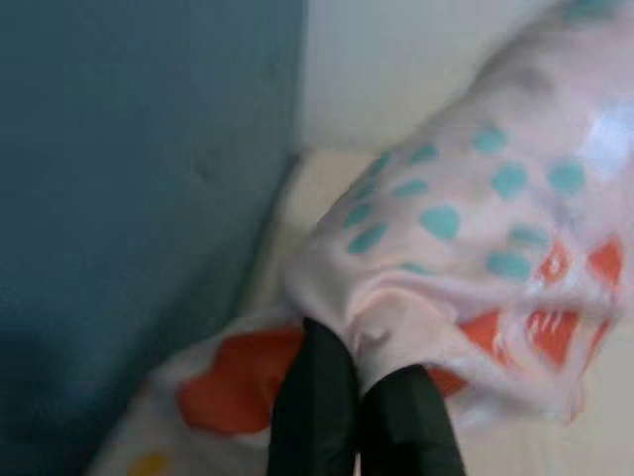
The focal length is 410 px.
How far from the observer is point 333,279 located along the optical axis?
91mm

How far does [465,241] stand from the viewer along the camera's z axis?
0.12 m

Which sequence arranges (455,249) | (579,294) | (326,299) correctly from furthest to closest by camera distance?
(579,294)
(455,249)
(326,299)

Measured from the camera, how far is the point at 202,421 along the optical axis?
0.10 meters

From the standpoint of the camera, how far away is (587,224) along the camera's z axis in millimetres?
157

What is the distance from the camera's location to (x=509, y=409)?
4.62 inches

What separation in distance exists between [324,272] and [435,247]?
3.7 cm

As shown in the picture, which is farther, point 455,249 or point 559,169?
point 559,169

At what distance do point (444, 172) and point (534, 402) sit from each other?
7.8 centimetres

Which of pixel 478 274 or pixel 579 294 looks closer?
pixel 478 274

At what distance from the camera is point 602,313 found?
0.16 meters

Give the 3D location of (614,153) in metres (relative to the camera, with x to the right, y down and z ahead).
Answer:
(0.118, -0.034, 0.160)

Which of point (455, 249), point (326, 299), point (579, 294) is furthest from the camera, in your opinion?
point (579, 294)

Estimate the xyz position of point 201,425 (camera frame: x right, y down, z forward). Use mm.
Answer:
(-29, 47, 101)

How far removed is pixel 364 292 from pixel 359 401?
2.4 centimetres

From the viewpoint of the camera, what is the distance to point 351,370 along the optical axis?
7.4 cm

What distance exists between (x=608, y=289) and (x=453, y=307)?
94 mm

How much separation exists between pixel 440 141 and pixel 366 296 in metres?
0.09

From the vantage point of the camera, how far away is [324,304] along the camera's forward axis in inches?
3.37

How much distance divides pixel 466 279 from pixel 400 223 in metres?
0.02

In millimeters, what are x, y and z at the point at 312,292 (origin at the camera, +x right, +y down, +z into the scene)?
(-1, 12, 90)

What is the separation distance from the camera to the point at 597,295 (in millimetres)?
157

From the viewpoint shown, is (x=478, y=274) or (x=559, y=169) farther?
(x=559, y=169)
